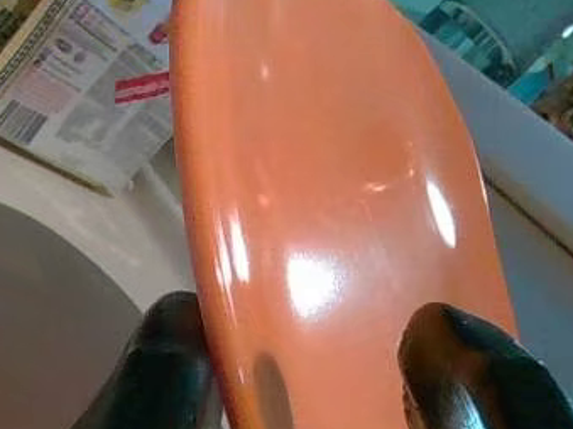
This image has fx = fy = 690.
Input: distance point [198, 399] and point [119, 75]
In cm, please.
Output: 39.8 cm
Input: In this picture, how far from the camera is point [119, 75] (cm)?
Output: 44.3 cm
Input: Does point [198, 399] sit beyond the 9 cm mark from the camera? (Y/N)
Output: N
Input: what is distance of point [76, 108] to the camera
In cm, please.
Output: 43.9 cm
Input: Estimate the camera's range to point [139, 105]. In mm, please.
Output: 467 mm
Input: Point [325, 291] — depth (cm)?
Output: 15.0 cm
